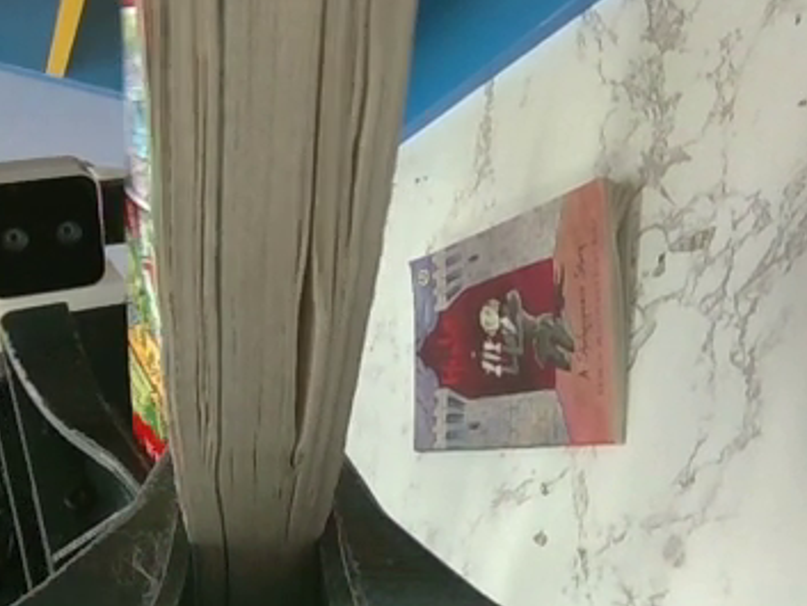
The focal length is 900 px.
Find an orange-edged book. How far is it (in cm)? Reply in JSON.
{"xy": [520, 305], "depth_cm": 49.4}
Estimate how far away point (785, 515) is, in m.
0.326
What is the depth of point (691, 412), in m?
0.378
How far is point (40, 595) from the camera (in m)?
0.084
